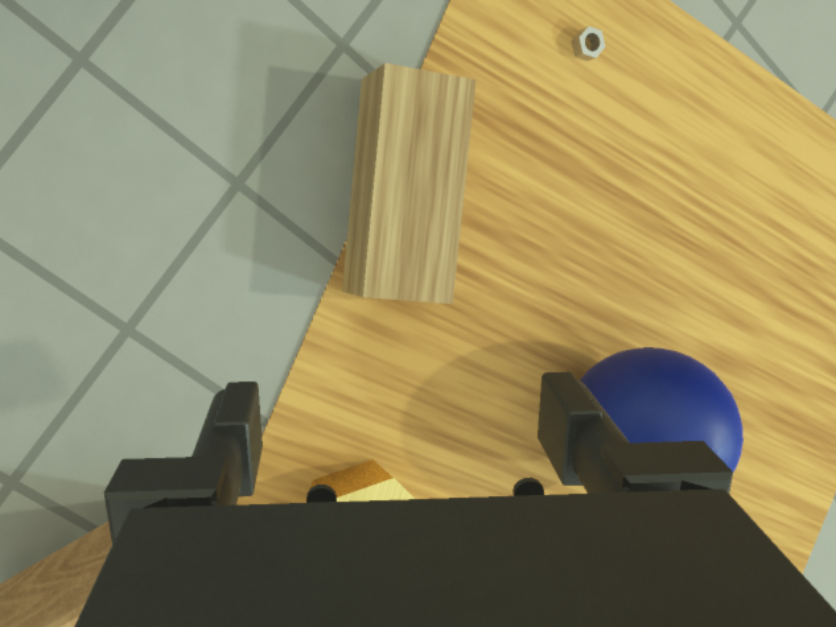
<question>What is the fingertip distance to the nut located at (594, 42) in cm?</question>
<answer>approx. 16.6 centimeters</answer>
<question>Shift the hand to face the block located at (408, 184): how much over and up or down in cm?</question>
<answer>right 0.7 centimeters / up 4.2 centimeters</answer>
<question>Distance of the ball from the gripper fingertips in cm?</question>
<answer>approx. 10.3 centimeters</answer>
